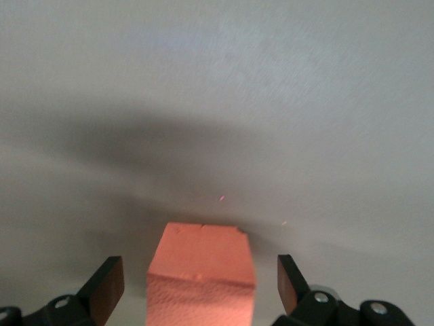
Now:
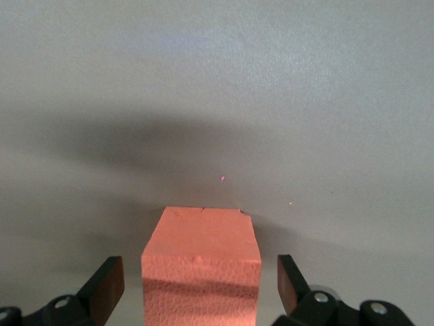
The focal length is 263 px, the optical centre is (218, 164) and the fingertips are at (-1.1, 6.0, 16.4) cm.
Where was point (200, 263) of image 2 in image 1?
[200, 281]
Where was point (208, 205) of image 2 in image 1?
[207, 221]
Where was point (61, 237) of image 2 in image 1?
[61, 235]
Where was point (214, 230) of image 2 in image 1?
[213, 248]
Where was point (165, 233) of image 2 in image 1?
[168, 250]
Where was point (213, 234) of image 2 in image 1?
[212, 252]
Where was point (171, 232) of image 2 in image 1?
[174, 249]
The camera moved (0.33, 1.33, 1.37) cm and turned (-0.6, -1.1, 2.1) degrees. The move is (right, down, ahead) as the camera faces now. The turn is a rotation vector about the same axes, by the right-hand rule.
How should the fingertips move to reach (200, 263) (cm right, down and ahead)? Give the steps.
In image 1: (200, 281)
Lens distortion: small
Without the rotation = (200, 281) rotated by (0.6, 1.1, -2.1) degrees = (209, 278)
Shift in y = 278 - 263 = 15 px
Pixels from centre = 278 - 164 = 114 px
Depth = (focal length × move down - pixels from centre × move ahead) / shift = (263 × 1.33 - 114 × 1.37) / 15 = (349.79 - 156.18) / 15 = 193.61 / 15 = 12.9 cm
Right of the camera = (x - centre x) × depth / focal length = (200 - 218) × 12.9 / 263 = -0.9 cm
Down from the camera = (y - centre y) × depth / focal length = (263 - 164) × 12.9 / 263 = 4.9 cm
From the fingertips = (right, down, depth) - fingertips = (-0.9, 4.9, 12.9) - (-1.1, 6.0, 16.4) = (0.2, -1.1, -3.5) cm
Between the fingers? maybe
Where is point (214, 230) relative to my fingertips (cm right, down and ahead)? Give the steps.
In image 1: (213, 248)
Lens distortion: small
Without the rotation = (213, 248) rotated by (0.6, 1.1, -2.1) degrees = (221, 245)
Shift in y = 245 - 230 = 15 px
Pixels from centre = 245 - 164 = 81 px
Depth = (focal length × move down - pixels from centre × move ahead) / shift = (263 × 1.33 - 81 × 1.37) / 15 = (349.79 - 110.97) / 15 = 238.82 / 15 = 15.9 cm
Right of the camera = (x - centre x) × depth / focal length = (214 - 218) × 15.9 / 263 = -0.2 cm
Down from the camera = (y - centre y) × depth / focal length = (230 - 164) × 15.9 / 263 = 4.0 cm
From the fingertips = (right, down, depth) - fingertips = (-0.2, 4.0, 15.9) - (-1.1, 6.0, 16.4) = (0.9, -2.0, -0.5) cm
Between the fingers? no
